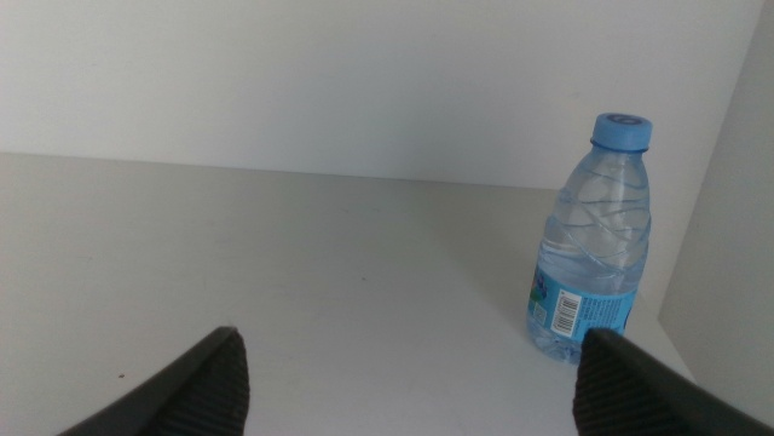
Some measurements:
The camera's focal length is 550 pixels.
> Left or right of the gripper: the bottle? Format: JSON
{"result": "right"}
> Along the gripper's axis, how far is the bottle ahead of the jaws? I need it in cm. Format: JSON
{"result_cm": 20.8}
